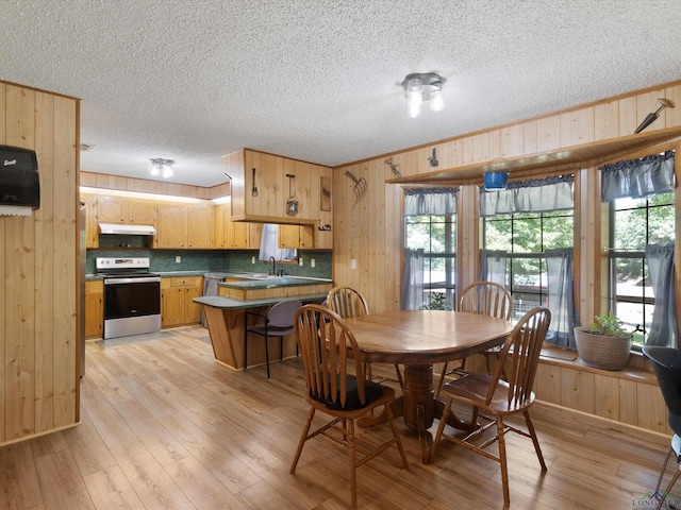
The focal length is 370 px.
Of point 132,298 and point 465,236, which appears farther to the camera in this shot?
point 132,298

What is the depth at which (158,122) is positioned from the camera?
3.21m

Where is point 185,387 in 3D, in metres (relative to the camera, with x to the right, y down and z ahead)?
(-1.45, 1.24, 3.49)

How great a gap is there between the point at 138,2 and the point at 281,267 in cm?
437

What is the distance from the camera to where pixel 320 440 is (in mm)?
2518

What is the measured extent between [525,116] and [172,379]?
4009 mm

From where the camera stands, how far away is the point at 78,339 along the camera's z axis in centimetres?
275

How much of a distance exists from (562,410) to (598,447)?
0.58m

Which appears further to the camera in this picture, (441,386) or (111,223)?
(111,223)

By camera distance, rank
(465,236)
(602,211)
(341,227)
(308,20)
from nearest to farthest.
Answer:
(308,20) < (602,211) < (465,236) < (341,227)

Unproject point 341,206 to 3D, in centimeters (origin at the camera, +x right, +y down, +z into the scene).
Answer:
(1, -63, 486)

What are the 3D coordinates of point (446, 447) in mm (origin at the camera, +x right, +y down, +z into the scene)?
(687, 1253, 2420)

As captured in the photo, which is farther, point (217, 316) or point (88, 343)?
point (88, 343)

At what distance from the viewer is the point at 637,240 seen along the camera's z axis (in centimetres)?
293

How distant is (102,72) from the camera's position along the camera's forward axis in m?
2.31

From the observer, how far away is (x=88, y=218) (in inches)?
214

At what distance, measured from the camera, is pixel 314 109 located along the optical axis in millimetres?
2938

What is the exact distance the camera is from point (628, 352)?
2809mm

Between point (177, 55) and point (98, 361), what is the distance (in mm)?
3670

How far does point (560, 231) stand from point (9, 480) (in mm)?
4342

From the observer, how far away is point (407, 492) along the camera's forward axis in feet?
6.48

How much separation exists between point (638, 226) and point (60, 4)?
12.8ft

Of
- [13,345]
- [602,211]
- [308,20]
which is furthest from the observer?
[602,211]
